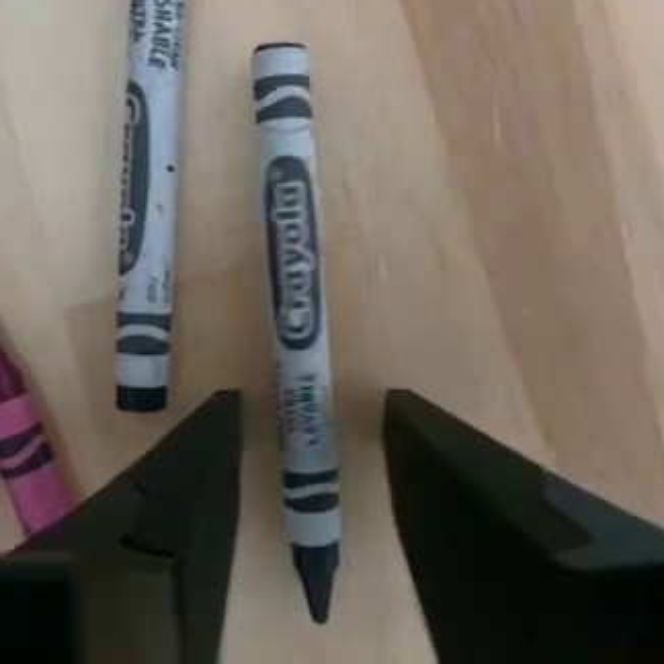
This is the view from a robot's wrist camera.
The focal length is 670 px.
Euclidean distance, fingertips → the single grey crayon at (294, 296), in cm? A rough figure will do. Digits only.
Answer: 2
